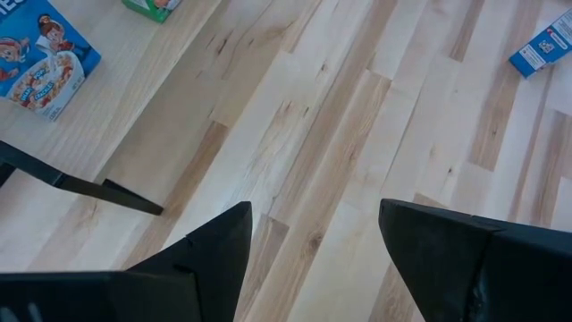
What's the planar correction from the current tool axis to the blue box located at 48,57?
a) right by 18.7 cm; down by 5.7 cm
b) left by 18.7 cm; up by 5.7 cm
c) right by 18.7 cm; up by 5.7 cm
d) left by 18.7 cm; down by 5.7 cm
b) left by 18.7 cm; up by 5.7 cm
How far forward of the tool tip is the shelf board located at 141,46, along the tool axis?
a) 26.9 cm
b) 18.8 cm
b) 18.8 cm
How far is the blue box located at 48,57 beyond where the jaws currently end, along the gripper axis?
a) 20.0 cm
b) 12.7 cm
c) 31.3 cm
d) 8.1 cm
b) 12.7 cm
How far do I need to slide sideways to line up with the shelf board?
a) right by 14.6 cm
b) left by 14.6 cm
b) left by 14.6 cm
